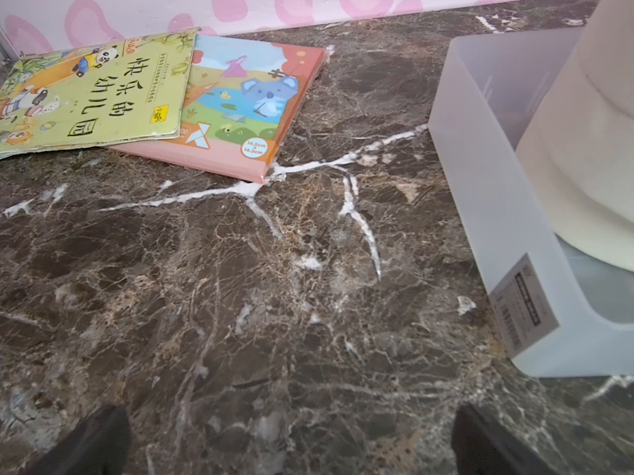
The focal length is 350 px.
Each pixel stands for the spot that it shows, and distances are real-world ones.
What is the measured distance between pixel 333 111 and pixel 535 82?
13.4cm

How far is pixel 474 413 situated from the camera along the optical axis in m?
0.091

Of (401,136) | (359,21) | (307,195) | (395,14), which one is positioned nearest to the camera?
(307,195)

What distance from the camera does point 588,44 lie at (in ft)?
0.492

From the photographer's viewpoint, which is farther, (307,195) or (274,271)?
(307,195)

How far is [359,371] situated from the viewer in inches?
6.44

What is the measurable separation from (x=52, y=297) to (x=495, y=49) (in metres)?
0.291

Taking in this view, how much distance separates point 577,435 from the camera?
5.94 inches

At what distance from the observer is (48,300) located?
0.182 m

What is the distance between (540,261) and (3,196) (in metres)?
0.315

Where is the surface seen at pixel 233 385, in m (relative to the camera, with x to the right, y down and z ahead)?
(-0.039, 0.064, 0.160)

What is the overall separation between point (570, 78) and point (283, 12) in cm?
28.9

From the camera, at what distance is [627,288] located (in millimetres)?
185

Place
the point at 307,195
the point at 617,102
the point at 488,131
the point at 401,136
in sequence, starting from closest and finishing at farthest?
the point at 617,102 → the point at 488,131 → the point at 307,195 → the point at 401,136

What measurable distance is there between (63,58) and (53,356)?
275 mm

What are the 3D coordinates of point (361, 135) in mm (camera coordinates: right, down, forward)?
(31, -69, 249)

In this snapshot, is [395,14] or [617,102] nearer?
[617,102]

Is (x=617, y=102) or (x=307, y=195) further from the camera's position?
(x=307, y=195)

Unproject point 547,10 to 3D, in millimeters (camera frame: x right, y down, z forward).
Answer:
(216, -202, 339)

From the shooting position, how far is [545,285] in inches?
5.34

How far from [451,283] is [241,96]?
0.190 metres

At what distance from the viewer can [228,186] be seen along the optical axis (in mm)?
225

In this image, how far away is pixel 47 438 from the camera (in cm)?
14.7
